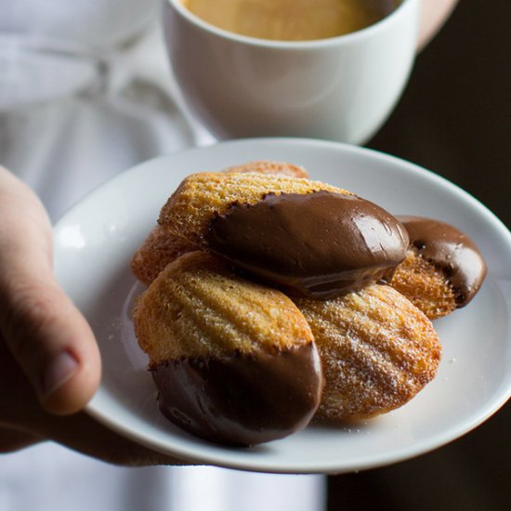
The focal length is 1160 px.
The real-world distance between the madeleine cookie at (287,230) and the spot at (83,424) is approximately 0.145 m.
Seen from the camera, the spot at (462,364) lies at a depth of 0.358 m.
The vector from the spot at (190,40) to the spot at (462,364) has a length of 0.158 m.
When the spot at (190,40) and the madeleine cookie at (287,230) are compared by distance to the camera, the closer is the madeleine cookie at (287,230).
Seen from the camera, the spot at (83,424) lies at a depth of 0.432 m.
The spot at (181,318) appears at a camera distance of 0.330 m.
